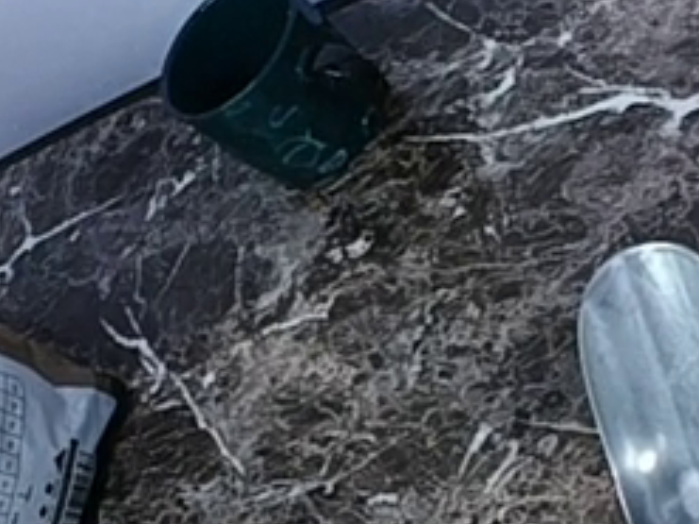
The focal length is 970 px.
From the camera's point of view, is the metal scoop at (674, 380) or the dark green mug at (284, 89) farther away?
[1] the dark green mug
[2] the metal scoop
1
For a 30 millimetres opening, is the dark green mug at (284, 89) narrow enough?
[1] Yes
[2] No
2
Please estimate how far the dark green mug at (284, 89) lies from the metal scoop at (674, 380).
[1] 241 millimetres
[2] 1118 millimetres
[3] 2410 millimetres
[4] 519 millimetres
1
